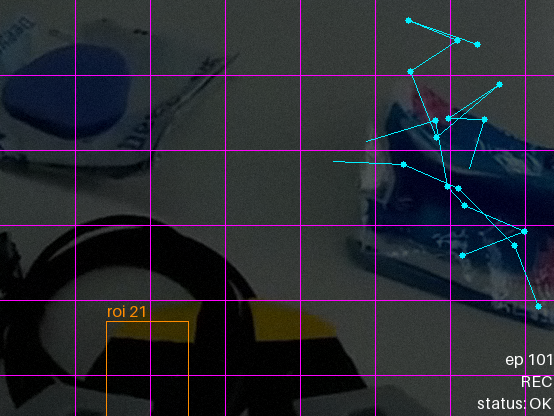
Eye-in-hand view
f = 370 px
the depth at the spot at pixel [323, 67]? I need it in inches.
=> 9.2 in
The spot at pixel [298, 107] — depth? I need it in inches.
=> 8.4 in
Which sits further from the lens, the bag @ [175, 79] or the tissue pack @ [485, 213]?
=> the bag
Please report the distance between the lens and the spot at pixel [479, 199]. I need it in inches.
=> 5.9 in
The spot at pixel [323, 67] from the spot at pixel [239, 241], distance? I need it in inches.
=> 5.3 in
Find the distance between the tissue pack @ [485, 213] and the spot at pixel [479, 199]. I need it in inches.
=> 0.3 in
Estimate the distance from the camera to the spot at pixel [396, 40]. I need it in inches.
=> 9.8 in
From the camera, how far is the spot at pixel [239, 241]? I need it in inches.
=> 6.6 in
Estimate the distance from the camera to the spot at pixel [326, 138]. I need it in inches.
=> 7.9 in
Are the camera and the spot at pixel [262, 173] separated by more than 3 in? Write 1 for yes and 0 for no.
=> 1
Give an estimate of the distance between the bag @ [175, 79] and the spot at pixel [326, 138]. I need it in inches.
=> 3.8 in
